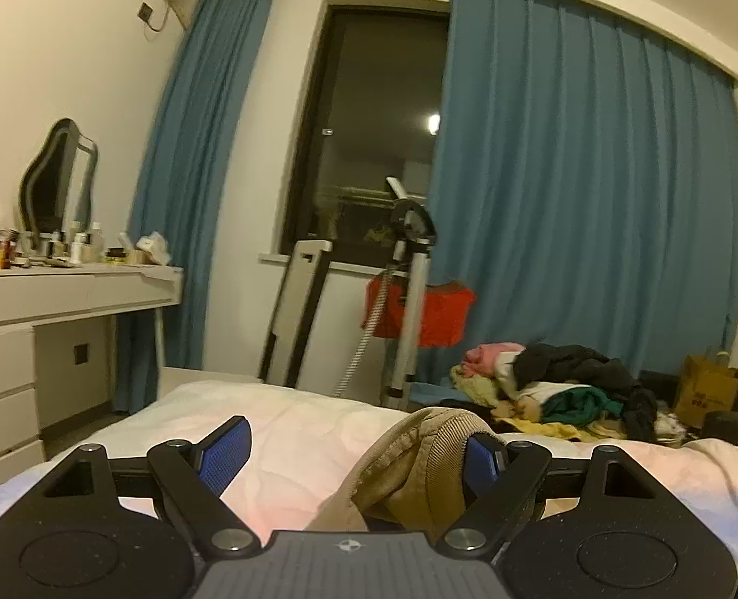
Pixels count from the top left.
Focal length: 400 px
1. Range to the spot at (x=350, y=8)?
Approx. 166 cm
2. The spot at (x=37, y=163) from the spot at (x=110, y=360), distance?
Approx. 106 cm
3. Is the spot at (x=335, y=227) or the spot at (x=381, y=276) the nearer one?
The spot at (x=381, y=276)
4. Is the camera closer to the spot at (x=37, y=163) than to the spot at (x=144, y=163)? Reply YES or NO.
YES
